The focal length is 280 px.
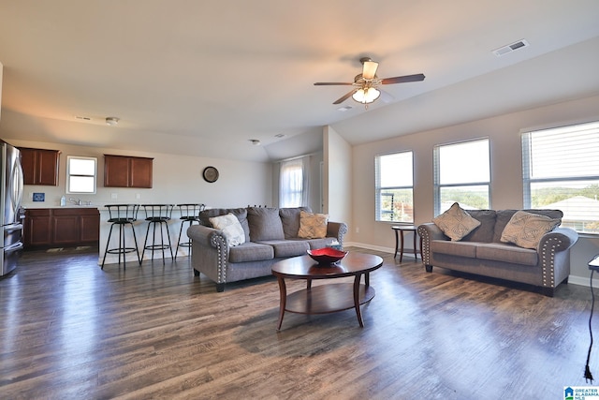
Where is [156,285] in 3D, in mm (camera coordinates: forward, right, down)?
(3586, -1804, 1077)

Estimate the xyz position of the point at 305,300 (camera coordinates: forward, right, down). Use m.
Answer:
(2.69, 0.06, 0.95)

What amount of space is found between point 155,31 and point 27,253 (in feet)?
18.8

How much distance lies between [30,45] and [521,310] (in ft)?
18.4

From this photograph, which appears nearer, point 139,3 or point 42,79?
point 139,3

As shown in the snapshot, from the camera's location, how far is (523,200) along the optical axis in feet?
13.6

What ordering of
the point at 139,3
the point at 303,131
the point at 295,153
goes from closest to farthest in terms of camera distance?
the point at 139,3 → the point at 303,131 → the point at 295,153

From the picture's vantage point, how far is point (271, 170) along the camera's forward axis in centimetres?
932

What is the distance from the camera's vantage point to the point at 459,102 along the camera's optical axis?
4.40 m

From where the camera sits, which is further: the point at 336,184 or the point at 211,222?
the point at 336,184

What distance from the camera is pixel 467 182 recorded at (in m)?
4.80

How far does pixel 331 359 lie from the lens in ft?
6.28

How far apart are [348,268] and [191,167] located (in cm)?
660

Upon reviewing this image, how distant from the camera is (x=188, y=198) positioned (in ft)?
25.9

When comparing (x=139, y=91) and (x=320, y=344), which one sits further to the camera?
(x=139, y=91)

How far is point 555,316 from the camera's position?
8.57 ft

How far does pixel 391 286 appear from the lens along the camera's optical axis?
11.6 ft

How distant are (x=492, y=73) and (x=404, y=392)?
399 cm

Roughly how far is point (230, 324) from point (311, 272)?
0.84 meters

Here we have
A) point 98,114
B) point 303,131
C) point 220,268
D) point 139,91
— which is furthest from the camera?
point 303,131

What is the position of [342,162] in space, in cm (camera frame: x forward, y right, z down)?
(643, 97, -85)

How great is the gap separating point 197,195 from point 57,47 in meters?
5.29

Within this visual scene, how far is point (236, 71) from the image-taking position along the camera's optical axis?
3.56m
